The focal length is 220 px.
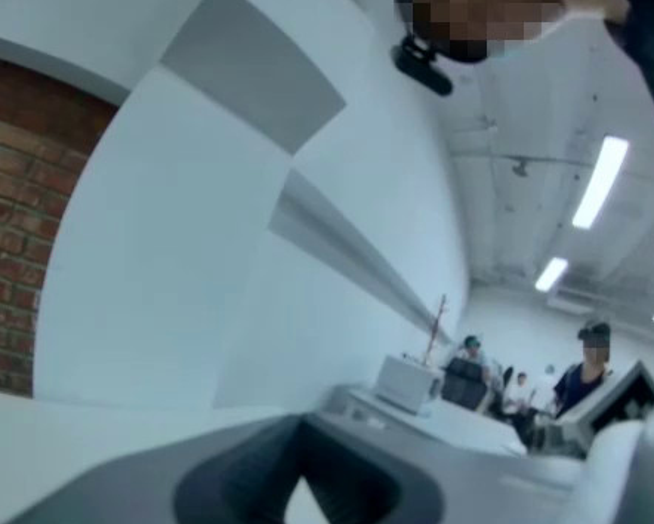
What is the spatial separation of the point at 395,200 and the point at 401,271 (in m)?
0.40

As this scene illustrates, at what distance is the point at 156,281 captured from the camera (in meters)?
0.35

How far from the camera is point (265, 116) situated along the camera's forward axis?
1.591ft

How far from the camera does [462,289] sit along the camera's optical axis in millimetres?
3554

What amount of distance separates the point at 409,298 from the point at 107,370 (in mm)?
1835

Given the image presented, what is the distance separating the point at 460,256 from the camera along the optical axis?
302.4 centimetres

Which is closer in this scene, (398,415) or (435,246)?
(398,415)

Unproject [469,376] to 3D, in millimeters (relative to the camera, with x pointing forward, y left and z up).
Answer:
(1653, -1285, -940)

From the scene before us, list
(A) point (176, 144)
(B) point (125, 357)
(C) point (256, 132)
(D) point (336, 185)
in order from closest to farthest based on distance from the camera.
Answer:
(B) point (125, 357)
(A) point (176, 144)
(C) point (256, 132)
(D) point (336, 185)

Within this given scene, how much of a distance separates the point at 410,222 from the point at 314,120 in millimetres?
958

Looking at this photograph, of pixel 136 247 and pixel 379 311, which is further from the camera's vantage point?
pixel 379 311

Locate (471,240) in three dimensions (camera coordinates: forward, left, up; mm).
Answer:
(3402, -2312, 408)

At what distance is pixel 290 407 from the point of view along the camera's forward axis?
902mm

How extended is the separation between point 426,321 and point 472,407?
1.09 metres

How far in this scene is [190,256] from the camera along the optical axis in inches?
16.00

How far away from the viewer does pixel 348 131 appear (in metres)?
0.81

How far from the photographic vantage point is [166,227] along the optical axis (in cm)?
36.8

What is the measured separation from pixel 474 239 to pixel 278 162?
145.08 inches

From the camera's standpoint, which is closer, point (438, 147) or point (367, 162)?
point (367, 162)

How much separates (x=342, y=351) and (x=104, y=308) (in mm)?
1105

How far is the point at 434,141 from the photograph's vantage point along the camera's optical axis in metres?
1.67

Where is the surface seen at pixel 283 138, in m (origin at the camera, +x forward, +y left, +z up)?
(0.542, 0.102, 0.316)

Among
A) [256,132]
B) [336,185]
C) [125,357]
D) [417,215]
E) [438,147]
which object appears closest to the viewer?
[125,357]
